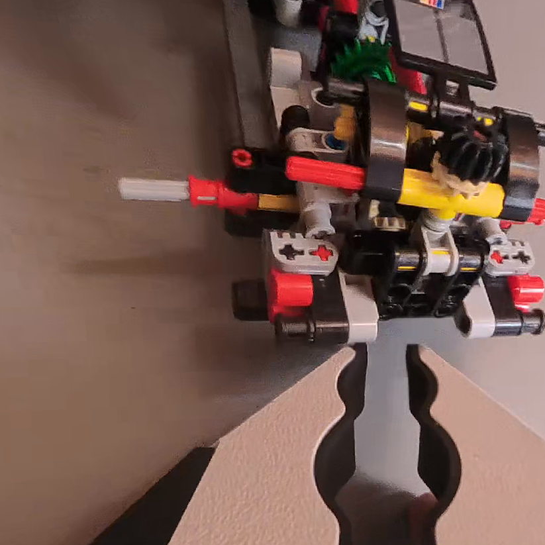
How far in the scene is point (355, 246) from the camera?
0.427 feet

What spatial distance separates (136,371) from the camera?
16.0cm

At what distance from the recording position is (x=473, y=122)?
0.384 feet

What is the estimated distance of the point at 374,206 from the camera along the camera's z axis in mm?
128

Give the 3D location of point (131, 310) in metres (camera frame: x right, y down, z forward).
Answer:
(-0.039, 0.014, 0.170)

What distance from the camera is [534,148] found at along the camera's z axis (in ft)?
0.394

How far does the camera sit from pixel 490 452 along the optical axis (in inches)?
3.31

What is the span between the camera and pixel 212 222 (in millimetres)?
187

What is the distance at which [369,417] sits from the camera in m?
0.152

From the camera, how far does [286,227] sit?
0.501 feet
